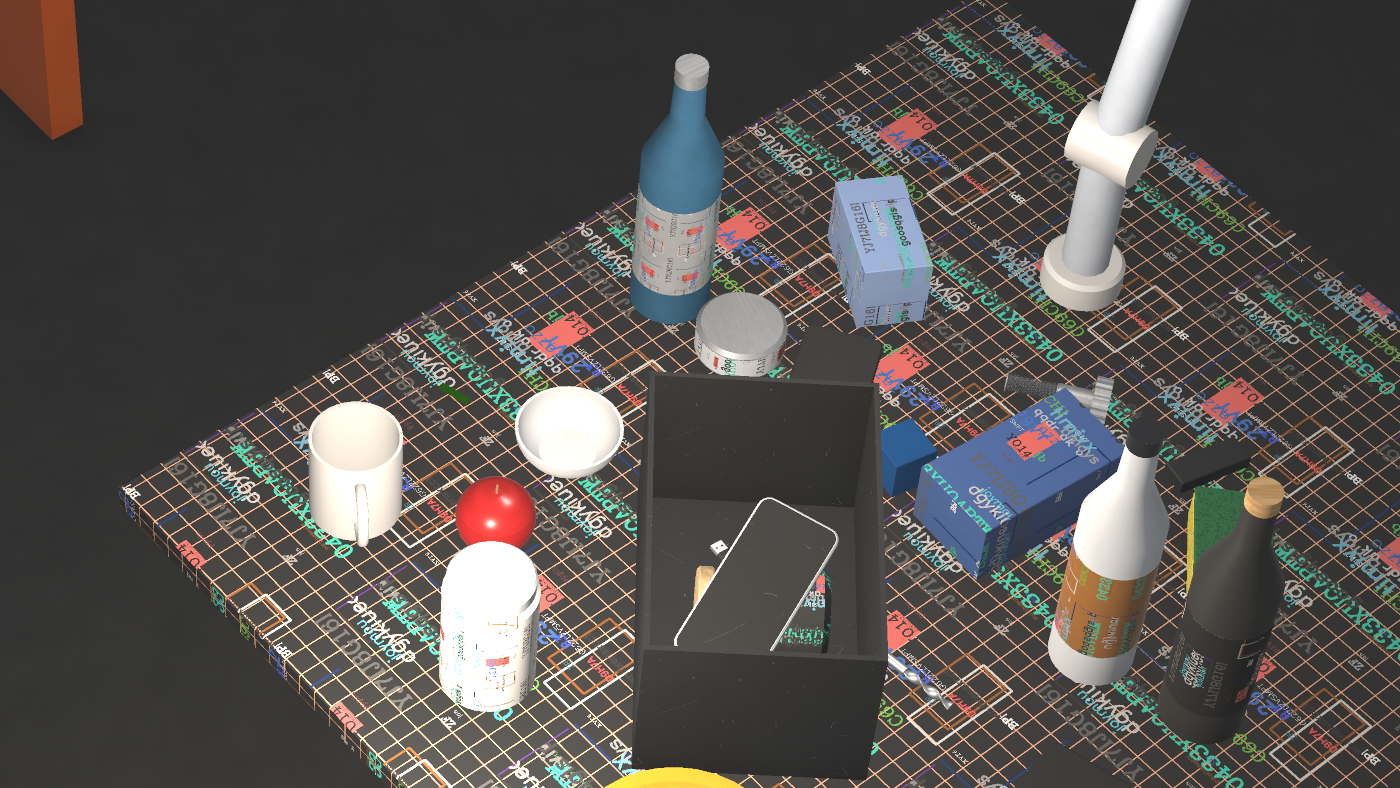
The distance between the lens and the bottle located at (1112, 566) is 3.11 metres.
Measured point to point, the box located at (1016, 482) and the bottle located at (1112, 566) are 0.20 metres apart.
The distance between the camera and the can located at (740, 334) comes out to 3.43 metres.
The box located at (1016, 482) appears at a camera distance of 3.29 metres.
